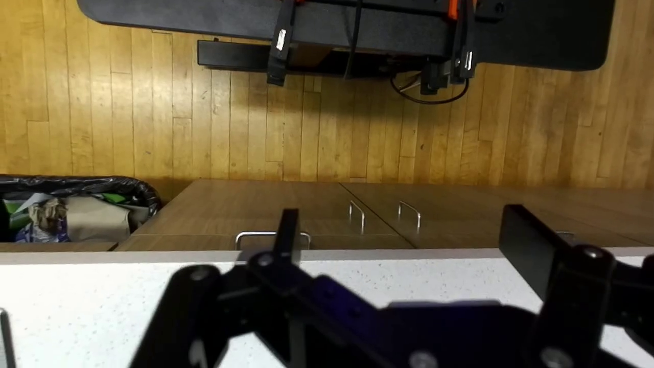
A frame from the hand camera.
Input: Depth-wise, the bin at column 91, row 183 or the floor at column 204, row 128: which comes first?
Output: The bin
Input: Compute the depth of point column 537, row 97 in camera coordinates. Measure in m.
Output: 1.389m
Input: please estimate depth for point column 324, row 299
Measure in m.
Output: 0.090m
